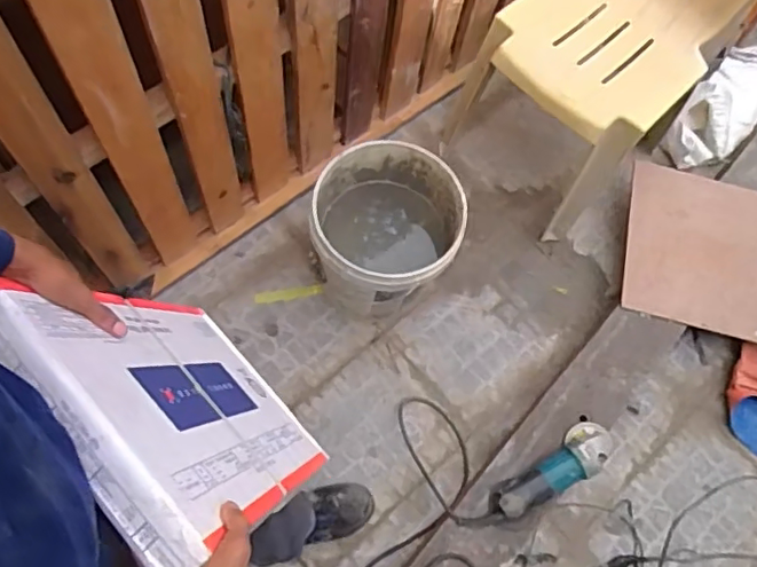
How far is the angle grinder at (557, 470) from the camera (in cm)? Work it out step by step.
Opposite edges: (500, 517), (608, 431)
Real size ≈ 27.1 cm
Size in the image = sqrt((608 - 500)^2 + (517 - 431)^2) = 138 px
Focal length ≈ 660 px
Depth = focal length * real size / size in the image = 660 * 27.1 / 138 = 129.6 cm
